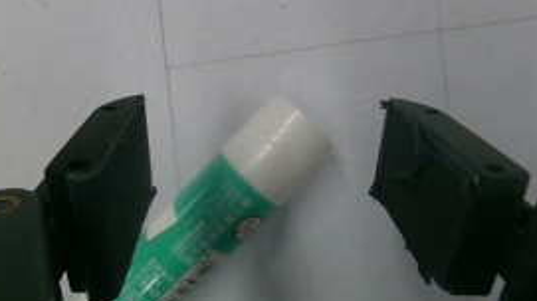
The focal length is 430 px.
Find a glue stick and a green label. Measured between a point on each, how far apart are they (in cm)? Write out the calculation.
Glue stick: pixel (274, 153), depth ≈ 12.8 cm
Green label: pixel (222, 208), depth ≈ 12.9 cm
Difference in the image plane ≈ 2.2 cm
Depth difference = 12.9 - 12.8 = 0.1 cm
Straight-line distance = √(difference in the image plane² + depth difference²) = √(2.2² + 0.1²) = 2.2 cm
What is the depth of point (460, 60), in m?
0.139
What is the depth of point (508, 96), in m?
0.138
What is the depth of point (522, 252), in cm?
7.7
